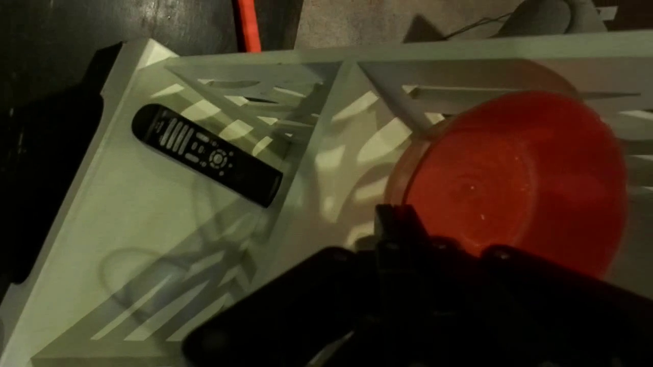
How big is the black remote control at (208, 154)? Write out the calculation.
True size ~ 23.0 cm
Opposite edges: (135, 114), (276, 192)
Size in the image = sqrt((276 - 135)**2 + (192 - 114)**2) = 161 px
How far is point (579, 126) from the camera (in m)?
0.184
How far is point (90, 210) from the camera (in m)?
0.435
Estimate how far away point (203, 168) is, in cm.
49.3
